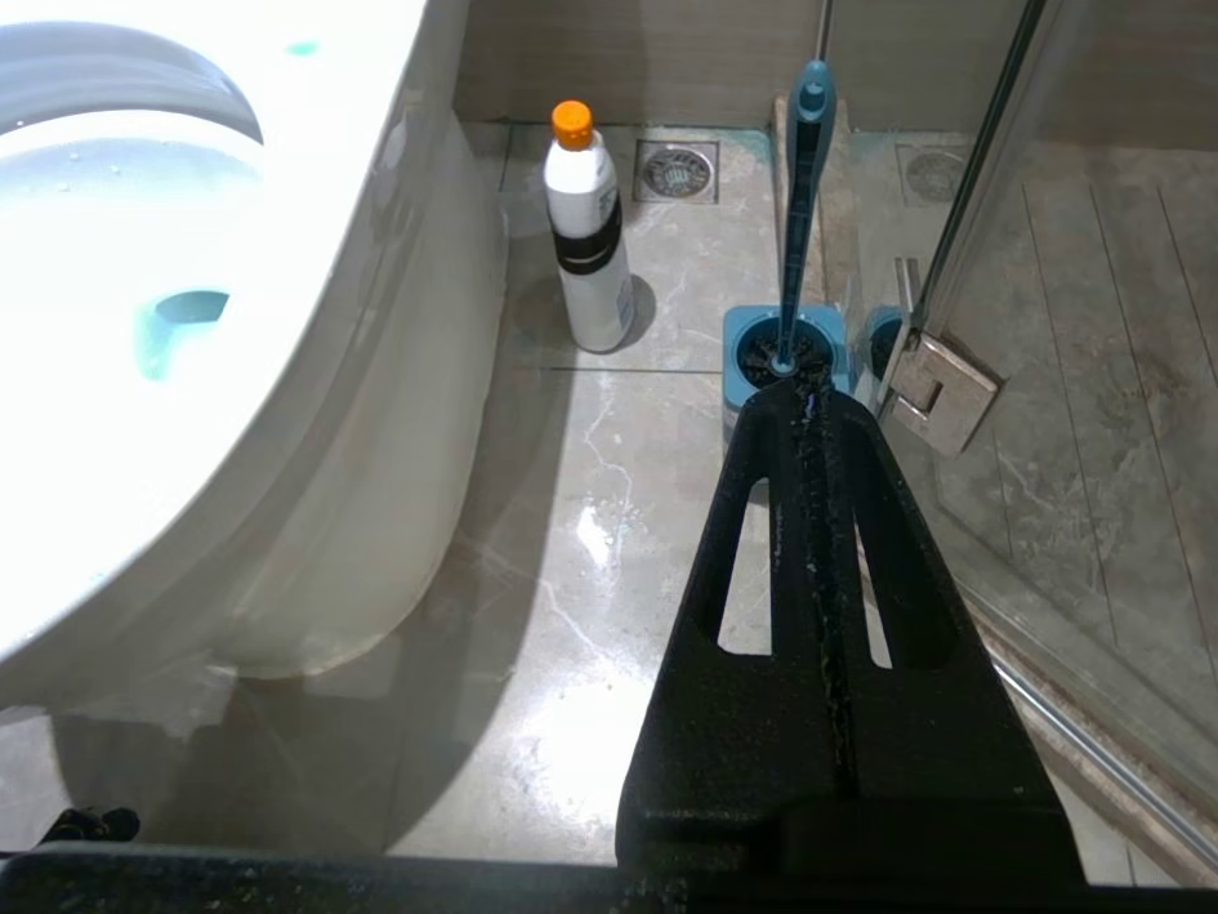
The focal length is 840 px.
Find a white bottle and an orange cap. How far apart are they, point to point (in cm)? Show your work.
White bottle: at (583, 194), depth ≈ 63.4 cm
Orange cap: at (571, 116), depth ≈ 60.6 cm
Difference across the image ≈ 4.8 cm
Depth difference = 63.4 − 60.6 = 2.8 cm
Total distance = √(difference across the image² + depth difference²) = √(4.8² + 2.8²) = 5.6 cm
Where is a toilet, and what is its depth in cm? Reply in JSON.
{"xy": [199, 226], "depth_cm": 59.2}
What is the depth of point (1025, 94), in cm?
33.5
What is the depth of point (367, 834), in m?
0.595
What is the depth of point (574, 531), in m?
0.704
